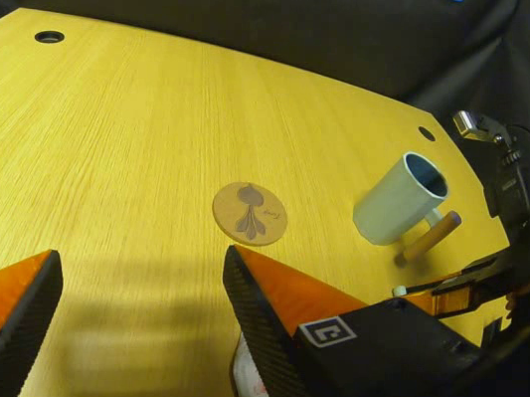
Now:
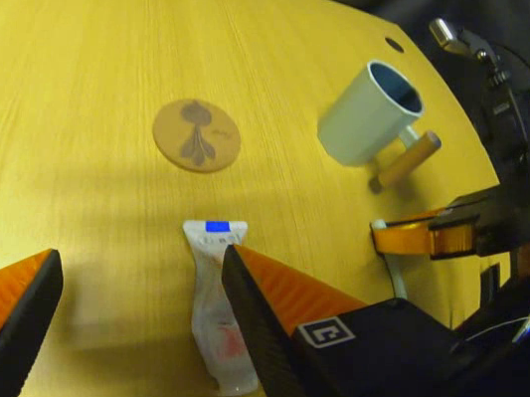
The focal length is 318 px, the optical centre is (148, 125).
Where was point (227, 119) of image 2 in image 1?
[276, 202]
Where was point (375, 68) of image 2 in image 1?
[409, 158]
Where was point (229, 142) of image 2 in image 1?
[277, 222]
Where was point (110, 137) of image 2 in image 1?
[175, 208]
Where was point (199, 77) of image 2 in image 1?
[253, 163]
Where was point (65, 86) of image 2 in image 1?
[135, 156]
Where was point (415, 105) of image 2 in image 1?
[441, 190]
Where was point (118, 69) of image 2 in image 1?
[184, 146]
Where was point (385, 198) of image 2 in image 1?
[406, 271]
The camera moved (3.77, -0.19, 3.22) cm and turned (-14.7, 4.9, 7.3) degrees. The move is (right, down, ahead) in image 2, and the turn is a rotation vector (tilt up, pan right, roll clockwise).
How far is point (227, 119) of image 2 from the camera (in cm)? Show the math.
In image 1: (276, 202)
Lens distortion: too large to triangulate
Estimated depth ≈ 29.9 cm
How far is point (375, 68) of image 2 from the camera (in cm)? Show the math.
In image 1: (409, 158)
Lens distortion: too large to triangulate
Estimated depth ≈ 25.2 cm
